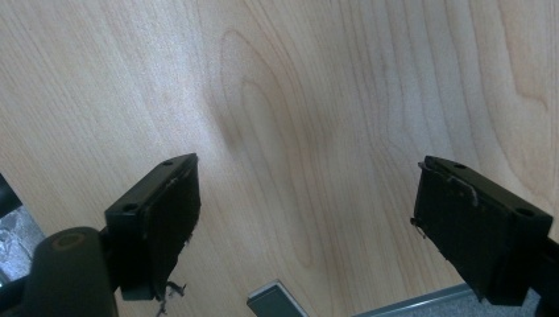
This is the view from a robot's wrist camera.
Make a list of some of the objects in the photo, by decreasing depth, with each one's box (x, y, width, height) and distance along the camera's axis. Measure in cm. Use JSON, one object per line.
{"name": "black rectangular object", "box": [413, 156, 139, 149], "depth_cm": 8.2}
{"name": "black rectangular object", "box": [105, 153, 95, 147], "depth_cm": 7.8}

